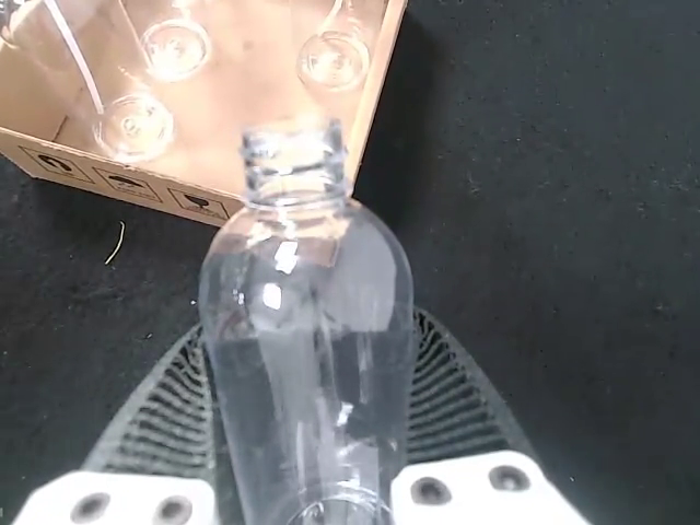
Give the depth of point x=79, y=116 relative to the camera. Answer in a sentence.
The distance from the camera to point x=79, y=116 comes out to 24.3 centimeters.
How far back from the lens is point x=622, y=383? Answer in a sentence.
From the lens, point x=622, y=383 is about 22.0 centimeters away.
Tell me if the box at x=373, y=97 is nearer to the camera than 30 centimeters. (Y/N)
Y
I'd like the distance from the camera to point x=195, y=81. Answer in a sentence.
Relative to the camera, point x=195, y=81 sits at a depth of 25.5 centimeters.
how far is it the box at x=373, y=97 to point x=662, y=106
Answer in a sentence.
Point x=662, y=106 lies at a distance from the box at x=373, y=97 of about 17.0 centimeters.
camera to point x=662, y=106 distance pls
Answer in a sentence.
In camera coordinates, point x=662, y=106 has a depth of 26.4 centimeters.
